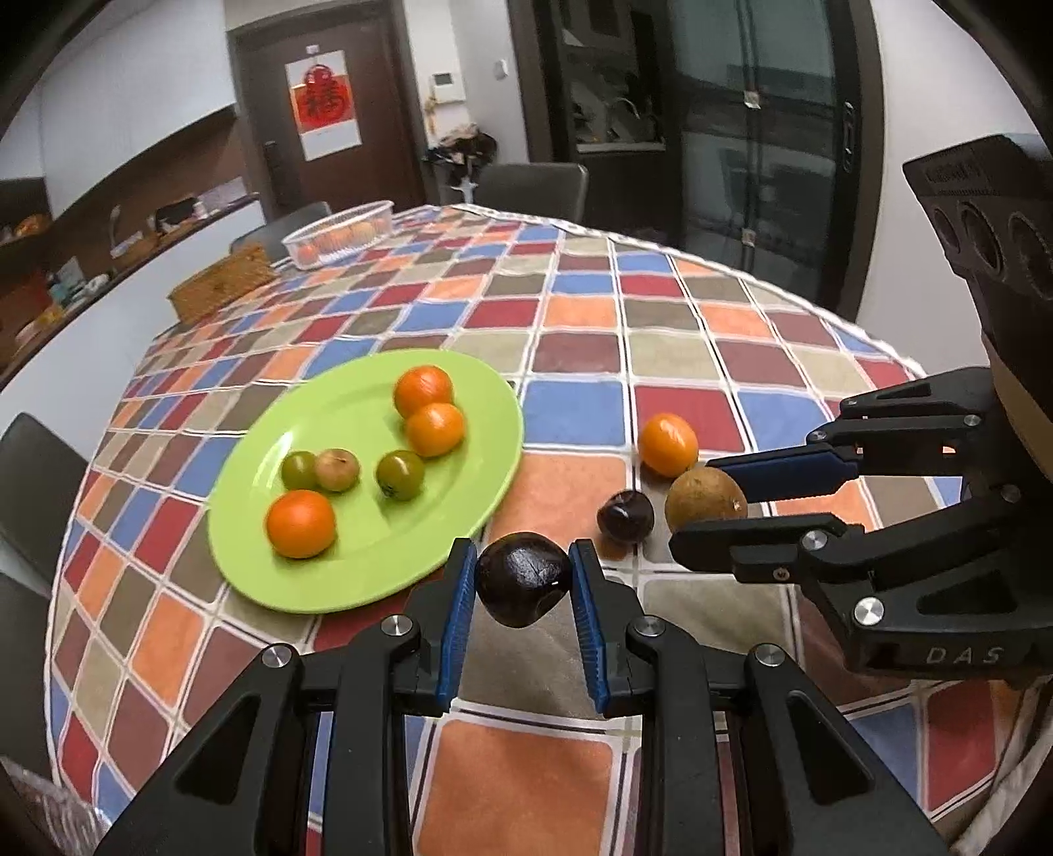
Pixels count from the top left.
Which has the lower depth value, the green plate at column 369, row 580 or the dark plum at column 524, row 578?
The dark plum
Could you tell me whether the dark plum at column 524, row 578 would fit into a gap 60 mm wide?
Yes
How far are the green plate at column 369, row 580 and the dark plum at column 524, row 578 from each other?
95 mm
